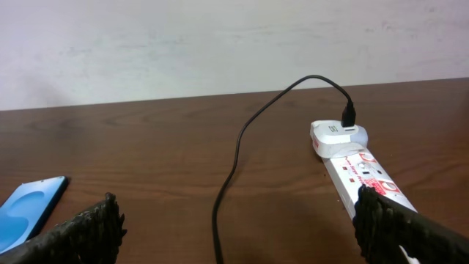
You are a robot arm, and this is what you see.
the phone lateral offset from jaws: 28.6 cm to the left
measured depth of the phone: 32.6 cm
